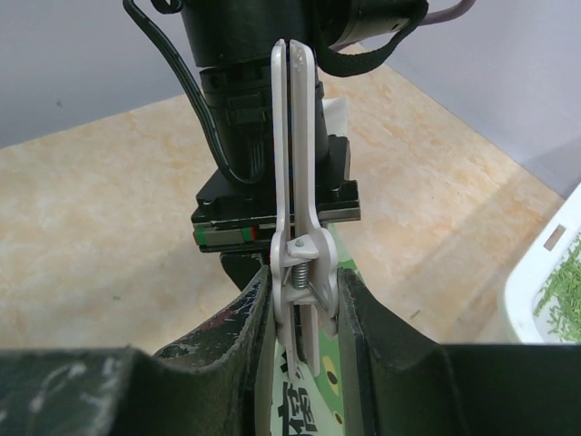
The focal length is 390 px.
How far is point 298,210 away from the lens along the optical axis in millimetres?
134

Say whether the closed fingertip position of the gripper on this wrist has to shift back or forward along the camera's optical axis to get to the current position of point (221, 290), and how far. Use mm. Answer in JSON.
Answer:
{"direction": "forward", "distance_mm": 239}

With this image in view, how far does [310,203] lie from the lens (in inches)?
5.22

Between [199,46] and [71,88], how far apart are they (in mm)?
425

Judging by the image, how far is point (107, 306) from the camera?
0.363 metres

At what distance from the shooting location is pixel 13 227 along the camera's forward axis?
1.306 ft

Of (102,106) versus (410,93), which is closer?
(102,106)

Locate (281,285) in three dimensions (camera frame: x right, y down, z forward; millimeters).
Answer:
(-3, 22, 131)

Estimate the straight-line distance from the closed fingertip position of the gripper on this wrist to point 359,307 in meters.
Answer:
0.049

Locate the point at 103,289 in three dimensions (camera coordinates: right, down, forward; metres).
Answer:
(-0.171, 0.065, 0.372)

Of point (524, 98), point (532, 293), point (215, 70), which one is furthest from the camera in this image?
point (524, 98)

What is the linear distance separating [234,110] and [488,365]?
0.530 feet

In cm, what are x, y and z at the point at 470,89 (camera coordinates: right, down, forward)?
(29.5, -21.1, 62.0)

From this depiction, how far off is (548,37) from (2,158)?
27.13 inches

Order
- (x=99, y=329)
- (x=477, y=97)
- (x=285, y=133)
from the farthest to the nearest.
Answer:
(x=477, y=97), (x=99, y=329), (x=285, y=133)

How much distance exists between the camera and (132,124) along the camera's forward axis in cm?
50.8

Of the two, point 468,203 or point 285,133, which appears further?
point 468,203

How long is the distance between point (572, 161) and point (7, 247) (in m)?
0.710

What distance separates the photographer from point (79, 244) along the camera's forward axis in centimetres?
39.6

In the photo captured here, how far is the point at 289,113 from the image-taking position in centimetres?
12.5

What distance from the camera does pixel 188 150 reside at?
49.4 centimetres

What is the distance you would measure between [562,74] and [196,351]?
63.0cm

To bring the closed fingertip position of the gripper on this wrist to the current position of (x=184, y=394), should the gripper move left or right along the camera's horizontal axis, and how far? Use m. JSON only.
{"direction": "left", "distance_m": 0.021}

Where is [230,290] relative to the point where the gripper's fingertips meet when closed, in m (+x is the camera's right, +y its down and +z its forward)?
(-0.067, 0.049, 0.241)

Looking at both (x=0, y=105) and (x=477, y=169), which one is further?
(x=477, y=169)

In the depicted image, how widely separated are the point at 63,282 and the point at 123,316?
0.216 ft

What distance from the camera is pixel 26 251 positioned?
0.385 m
